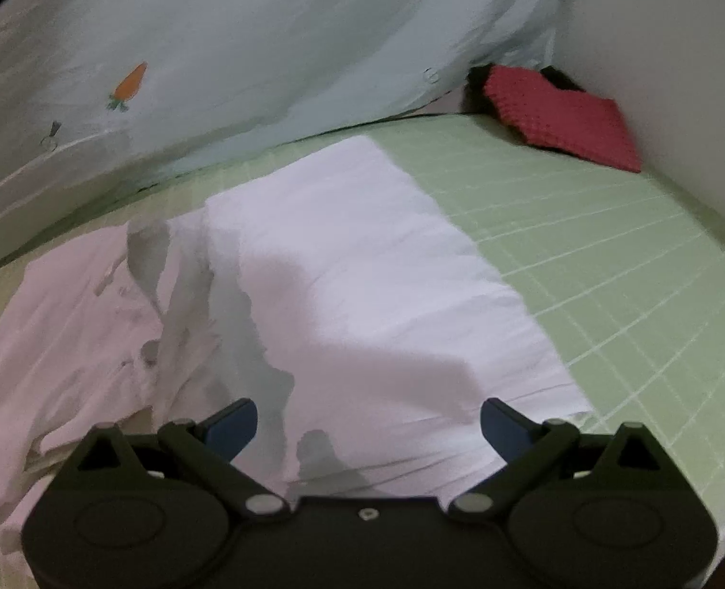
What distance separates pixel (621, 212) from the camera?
Depth: 35.6 cm.
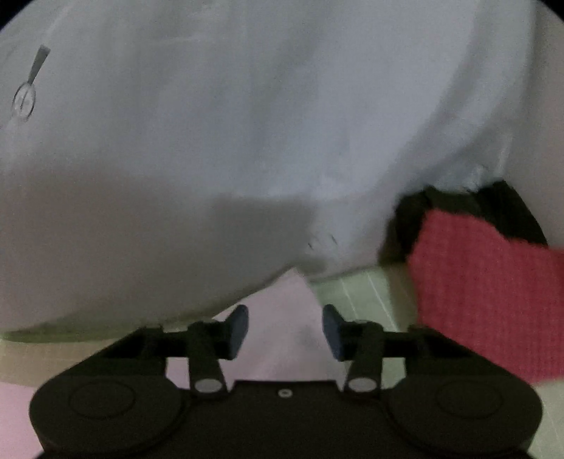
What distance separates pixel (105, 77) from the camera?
Depth: 11.6 cm.
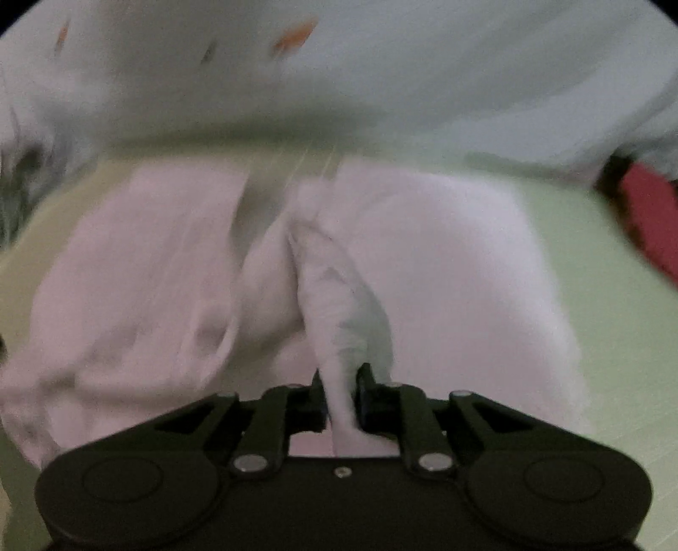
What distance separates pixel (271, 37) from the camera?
Depth: 28.6 cm.
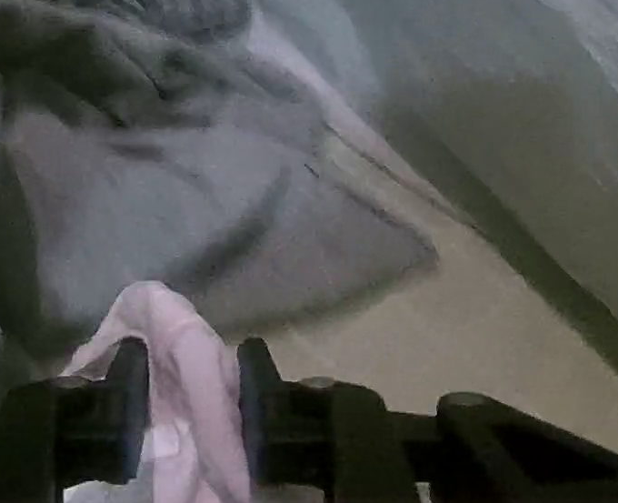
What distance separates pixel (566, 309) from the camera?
Depth: 31.0 cm.
